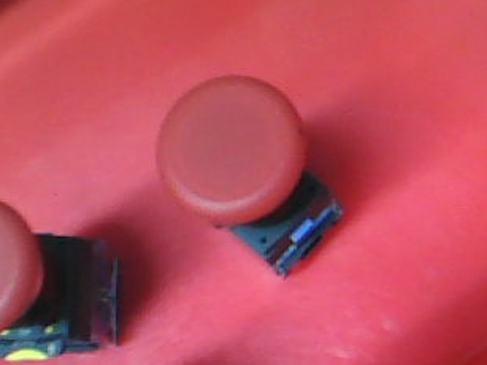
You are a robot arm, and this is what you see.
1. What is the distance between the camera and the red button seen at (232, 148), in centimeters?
That's 19.4 centimeters.
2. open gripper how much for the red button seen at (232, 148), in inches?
Around 1.5 inches across.
